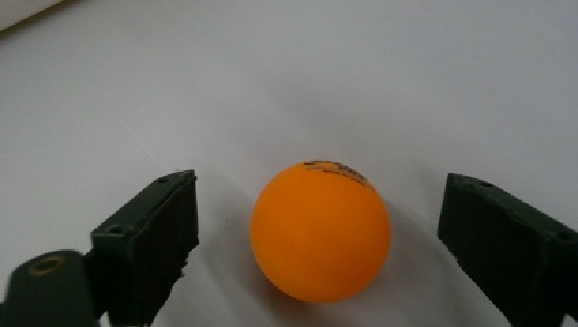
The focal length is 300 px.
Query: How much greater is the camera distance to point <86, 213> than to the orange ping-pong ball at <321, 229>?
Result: approximately 0.039 m
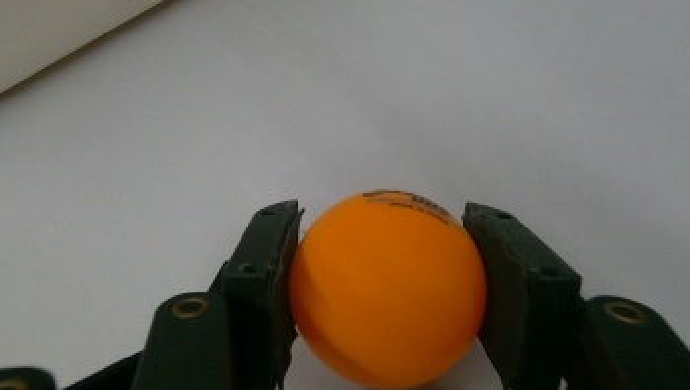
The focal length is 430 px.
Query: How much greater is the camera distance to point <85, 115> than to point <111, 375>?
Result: approximately 0.108 m
